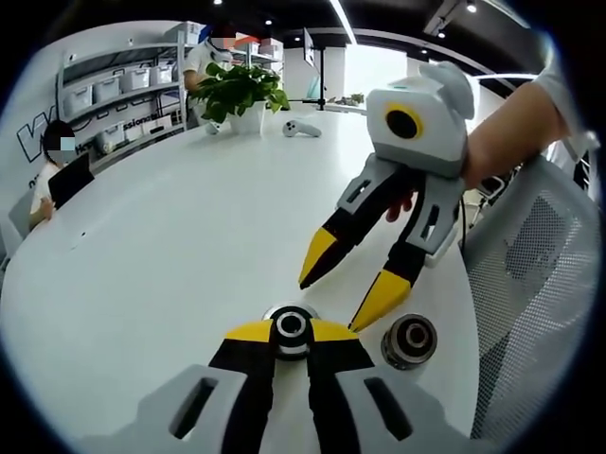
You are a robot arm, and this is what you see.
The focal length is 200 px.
Find the depth of the surface at (277,221).
[A] 5.9 in
[B] 9.6 in
[C] 15.5 in
[D] 3.7 in
Answer: [B] 9.6 in
Does the surface at (341,356) lie farther from the camera than the surface at (330,264)?
[A] Yes
[B] No
Answer: [B] No
Give me the range from the camera to the surface at (395,152).
[A] 2.5 in
[B] 1.2 in
[C] 10.9 in
[D] 5.2 in
Answer: [D] 5.2 in
How far away does the surface at (260,368) sit from the point where this was shot?
[A] 4.4 in
[B] 2.5 in
Answer: [B] 2.5 in
Could you estimate how far the surface at (401,165) is from the camera?
[A] 5.6 in
[B] 2.8 in
Answer: [A] 5.6 in
